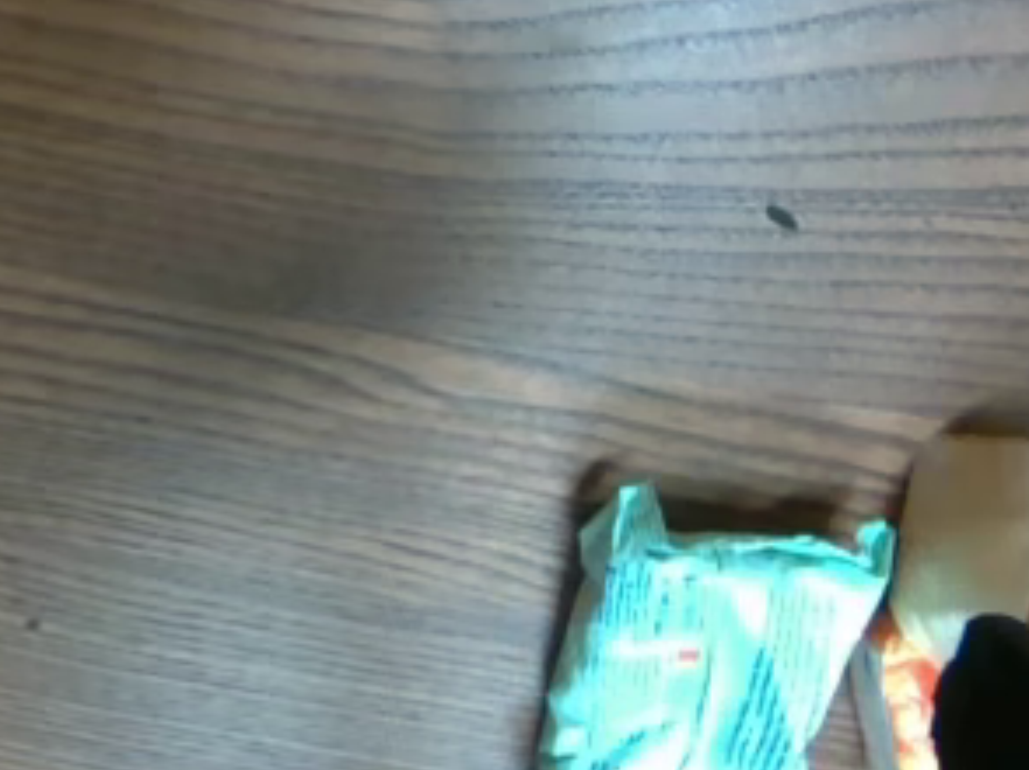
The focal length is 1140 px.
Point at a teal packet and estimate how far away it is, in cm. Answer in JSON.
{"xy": [719, 617], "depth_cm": 26.5}
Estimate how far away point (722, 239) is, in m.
0.28
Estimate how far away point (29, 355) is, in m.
0.28
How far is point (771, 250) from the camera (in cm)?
27.6
